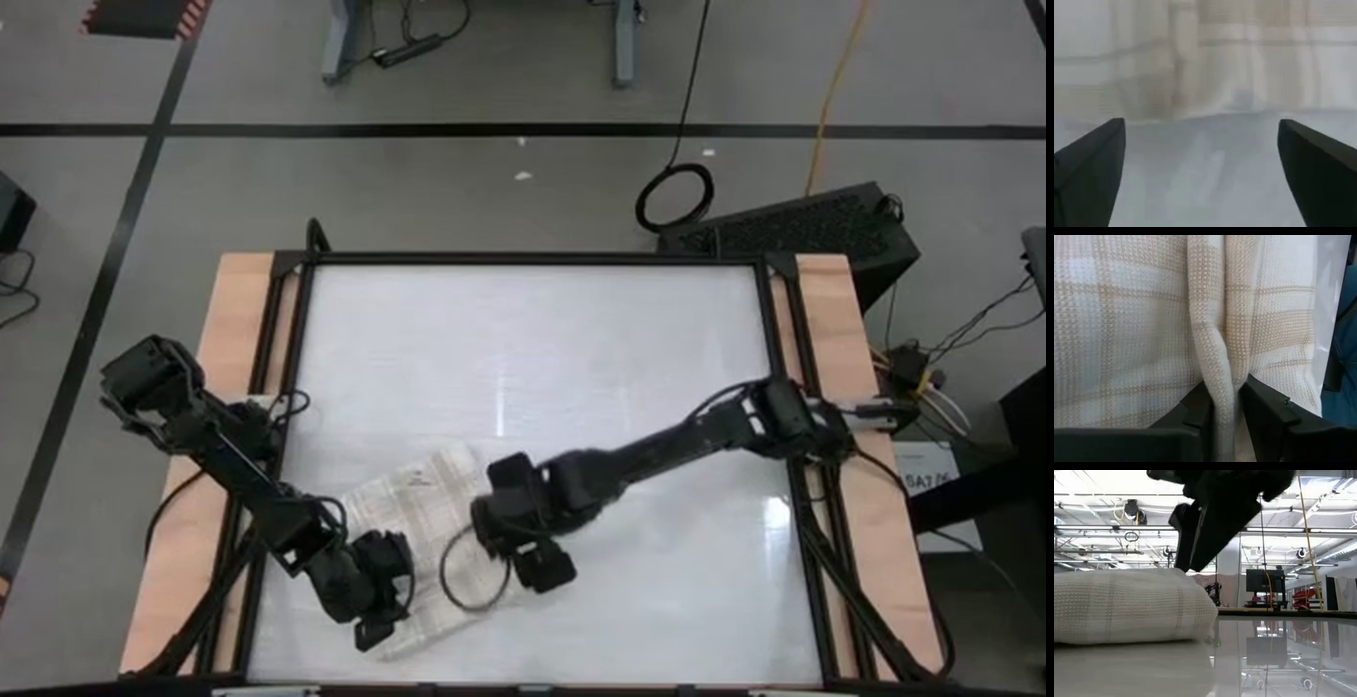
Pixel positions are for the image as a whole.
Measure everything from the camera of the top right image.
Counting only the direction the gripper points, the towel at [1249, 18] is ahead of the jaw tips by 0.06 meters.
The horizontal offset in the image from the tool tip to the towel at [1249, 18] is 0.03 meters right.
